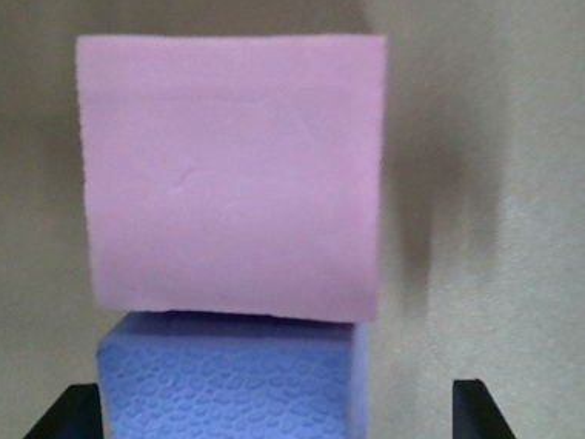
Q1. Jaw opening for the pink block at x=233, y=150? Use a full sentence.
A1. Side to side, the width of the pink block at x=233, y=150 is about 6.0 cm.

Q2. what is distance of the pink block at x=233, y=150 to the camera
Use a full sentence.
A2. The range from the camera to the pink block at x=233, y=150 is 11.9 cm.

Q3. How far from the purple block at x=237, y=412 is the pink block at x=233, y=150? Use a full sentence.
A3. A straight line from the pink block at x=233, y=150 to the purple block at x=237, y=412 would be 5.6 cm long.

